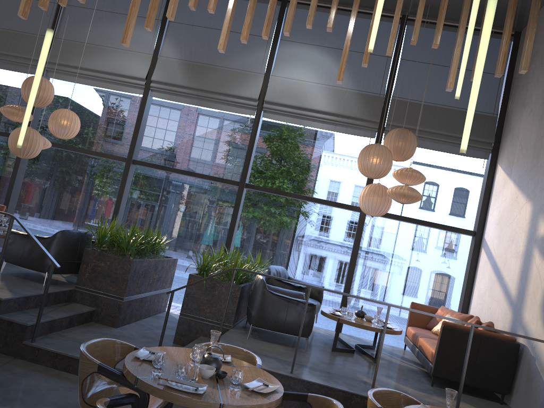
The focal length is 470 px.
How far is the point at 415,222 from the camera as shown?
7.57 m

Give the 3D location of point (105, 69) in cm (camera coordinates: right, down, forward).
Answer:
(-298, -240, 843)

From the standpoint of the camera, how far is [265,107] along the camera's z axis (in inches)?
316

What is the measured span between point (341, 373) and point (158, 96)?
5726mm

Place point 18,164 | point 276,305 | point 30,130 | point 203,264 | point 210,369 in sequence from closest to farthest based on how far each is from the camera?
point 210,369 → point 276,305 → point 203,264 → point 30,130 → point 18,164

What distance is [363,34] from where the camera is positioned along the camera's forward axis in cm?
798

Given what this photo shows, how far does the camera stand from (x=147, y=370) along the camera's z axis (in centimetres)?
300

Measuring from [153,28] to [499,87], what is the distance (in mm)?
6007

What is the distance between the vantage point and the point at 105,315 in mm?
6122

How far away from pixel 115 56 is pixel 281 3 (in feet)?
10.2

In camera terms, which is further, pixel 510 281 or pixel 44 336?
pixel 510 281

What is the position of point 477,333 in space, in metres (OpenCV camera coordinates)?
(2.24, 1.42, 5.14)

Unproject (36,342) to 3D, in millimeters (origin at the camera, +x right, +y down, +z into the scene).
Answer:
(-2409, 1420, 4817)

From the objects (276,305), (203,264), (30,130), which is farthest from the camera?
(30,130)

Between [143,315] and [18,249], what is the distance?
1939 mm

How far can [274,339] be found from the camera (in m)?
5.87

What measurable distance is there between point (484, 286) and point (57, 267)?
5648 millimetres

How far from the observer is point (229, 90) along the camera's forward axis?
8.11 metres

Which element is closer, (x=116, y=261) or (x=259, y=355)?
(x=259, y=355)

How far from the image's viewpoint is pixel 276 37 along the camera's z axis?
26.7 feet

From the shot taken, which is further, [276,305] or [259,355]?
[276,305]

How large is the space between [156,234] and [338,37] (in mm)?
4471

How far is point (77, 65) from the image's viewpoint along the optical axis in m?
8.51
